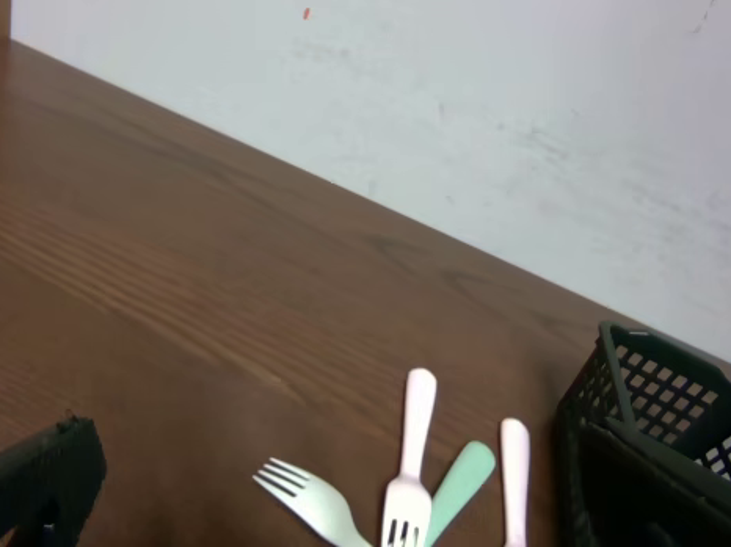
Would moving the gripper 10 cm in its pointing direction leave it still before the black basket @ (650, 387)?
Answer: Yes.
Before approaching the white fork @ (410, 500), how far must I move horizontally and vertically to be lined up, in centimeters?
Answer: Right 4 cm, down 18 cm.
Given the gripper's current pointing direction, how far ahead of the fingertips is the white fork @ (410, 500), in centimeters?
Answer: About 14 cm.
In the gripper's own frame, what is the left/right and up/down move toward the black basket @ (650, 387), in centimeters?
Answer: Right 24 cm, down 18 cm.
